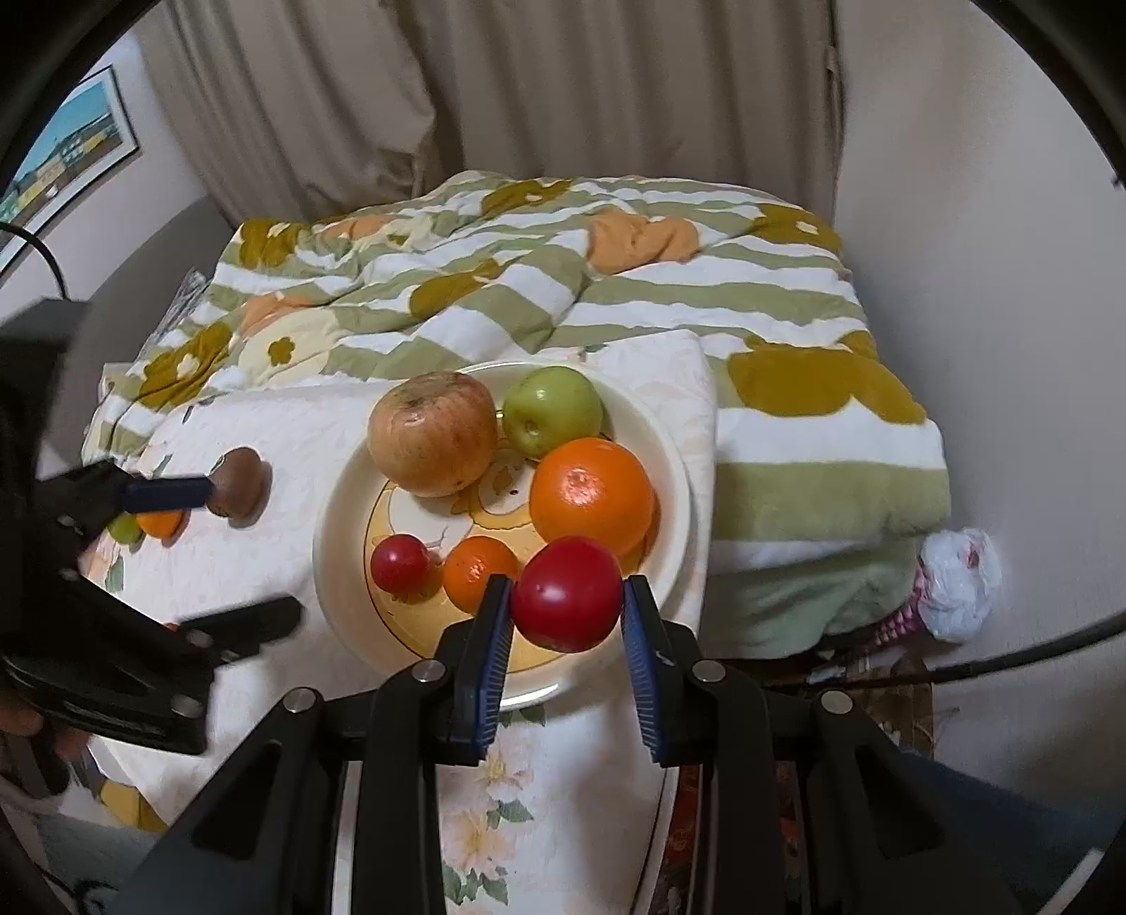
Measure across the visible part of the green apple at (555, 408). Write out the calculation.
True size ≈ 5.5 cm
Edges: (502, 426), (600, 393)
Size in the image = √((600 - 502)² + (426 - 393)²) = 103 px
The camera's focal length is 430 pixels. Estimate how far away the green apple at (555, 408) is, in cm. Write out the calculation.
Distance from the camera = focal length × true size / size in the image = 430 × 5.5 / 103 = 23.0 cm
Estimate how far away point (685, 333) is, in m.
0.285
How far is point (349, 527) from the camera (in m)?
0.232
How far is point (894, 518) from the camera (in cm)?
32.1
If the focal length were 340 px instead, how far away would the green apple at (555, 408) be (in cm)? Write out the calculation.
Distance from the camera = focal length × true size / size in the image = 340 × 5.5 / 103 = 18.2 cm
